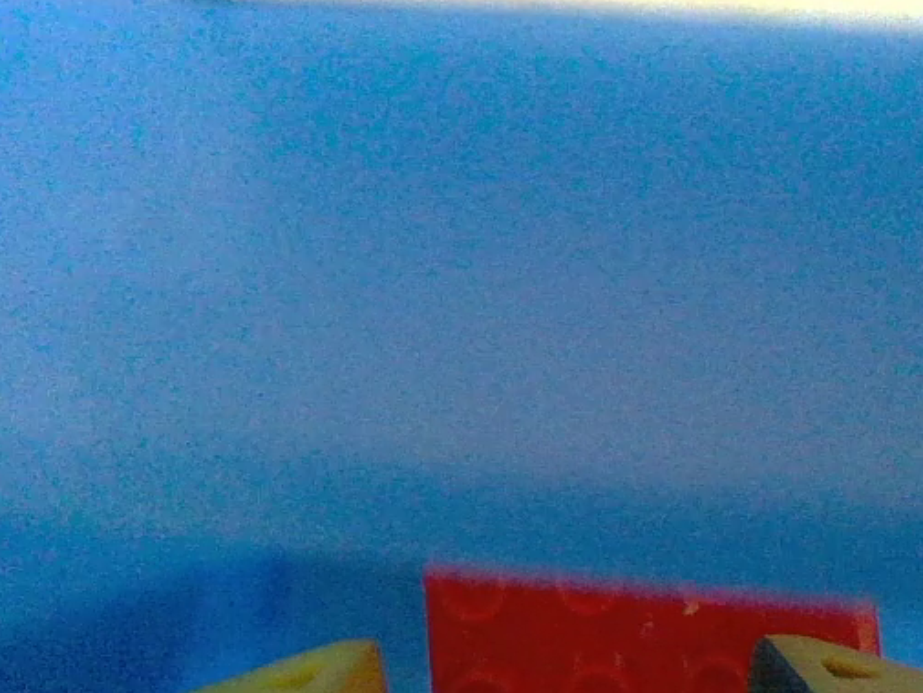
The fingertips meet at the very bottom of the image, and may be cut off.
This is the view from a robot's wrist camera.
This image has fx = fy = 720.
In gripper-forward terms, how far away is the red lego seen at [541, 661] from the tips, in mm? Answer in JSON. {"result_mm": 6}
